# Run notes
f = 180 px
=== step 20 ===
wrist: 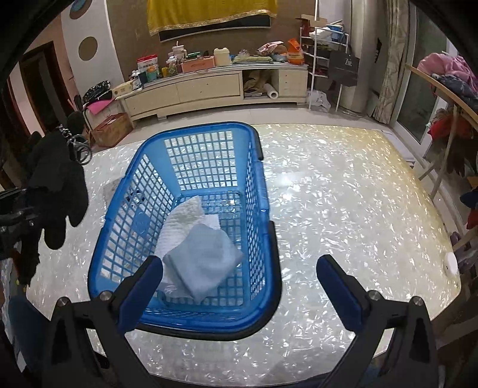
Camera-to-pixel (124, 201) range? 7.8in.
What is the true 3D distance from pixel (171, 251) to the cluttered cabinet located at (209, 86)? 61.3in.
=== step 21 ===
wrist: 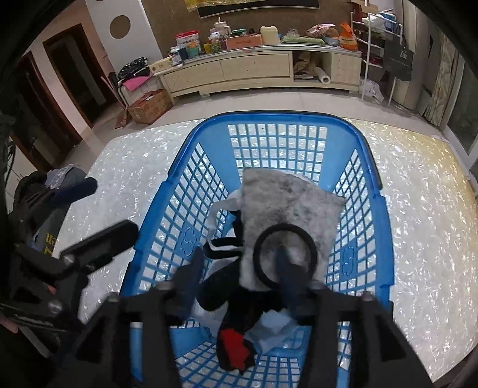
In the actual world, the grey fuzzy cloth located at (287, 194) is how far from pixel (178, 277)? 3.9in.
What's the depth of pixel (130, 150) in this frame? 17.7in.
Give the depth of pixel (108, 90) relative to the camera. 89.1in.
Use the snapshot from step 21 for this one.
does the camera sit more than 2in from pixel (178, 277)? Yes.
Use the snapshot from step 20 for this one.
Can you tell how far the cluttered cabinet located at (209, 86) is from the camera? 52.5in.
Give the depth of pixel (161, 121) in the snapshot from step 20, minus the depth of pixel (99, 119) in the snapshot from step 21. -27.5in.
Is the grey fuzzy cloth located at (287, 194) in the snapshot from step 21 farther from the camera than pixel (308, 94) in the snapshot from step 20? No.
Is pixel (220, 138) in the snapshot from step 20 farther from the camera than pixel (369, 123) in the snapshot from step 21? No.
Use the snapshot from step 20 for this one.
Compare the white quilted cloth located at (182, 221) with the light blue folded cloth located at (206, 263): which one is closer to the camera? The light blue folded cloth.
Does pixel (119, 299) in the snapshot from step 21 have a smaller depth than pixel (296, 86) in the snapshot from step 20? Yes.
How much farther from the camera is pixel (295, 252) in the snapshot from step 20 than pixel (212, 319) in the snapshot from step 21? 5.1in.
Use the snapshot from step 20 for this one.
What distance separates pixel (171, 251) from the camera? 8.1in.
